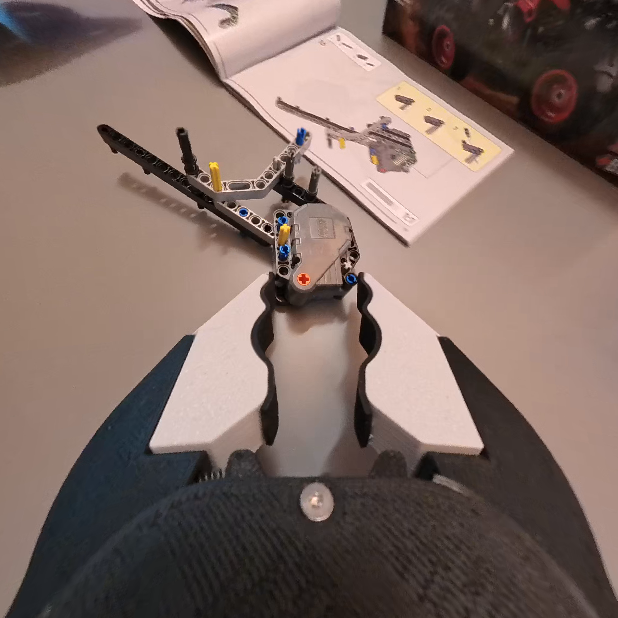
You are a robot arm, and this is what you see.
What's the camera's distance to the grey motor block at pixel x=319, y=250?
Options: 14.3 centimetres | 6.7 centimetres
14.3 centimetres
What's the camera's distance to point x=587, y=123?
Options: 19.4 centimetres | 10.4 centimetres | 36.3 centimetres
19.4 centimetres
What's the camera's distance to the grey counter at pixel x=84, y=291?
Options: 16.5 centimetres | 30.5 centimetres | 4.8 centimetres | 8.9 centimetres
16.5 centimetres
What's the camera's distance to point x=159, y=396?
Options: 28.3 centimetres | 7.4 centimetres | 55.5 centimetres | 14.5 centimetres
7.4 centimetres
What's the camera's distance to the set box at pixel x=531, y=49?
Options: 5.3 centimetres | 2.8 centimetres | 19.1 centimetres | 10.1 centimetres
19.1 centimetres
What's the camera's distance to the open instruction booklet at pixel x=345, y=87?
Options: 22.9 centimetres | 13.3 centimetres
22.9 centimetres
